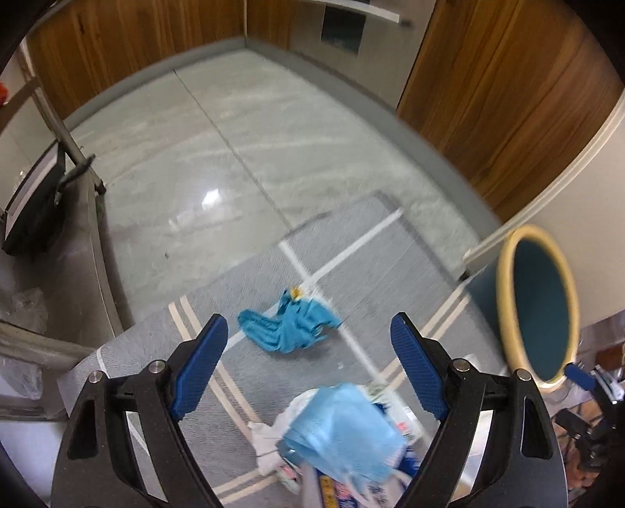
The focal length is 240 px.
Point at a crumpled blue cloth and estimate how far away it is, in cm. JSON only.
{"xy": [289, 328], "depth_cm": 17.7}
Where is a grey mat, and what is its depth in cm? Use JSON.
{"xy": [351, 273], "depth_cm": 23.6}
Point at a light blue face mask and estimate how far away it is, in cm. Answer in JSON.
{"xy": [344, 430], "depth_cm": 12.0}
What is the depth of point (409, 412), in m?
0.170
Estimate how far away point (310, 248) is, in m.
0.243
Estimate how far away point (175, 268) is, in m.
0.455
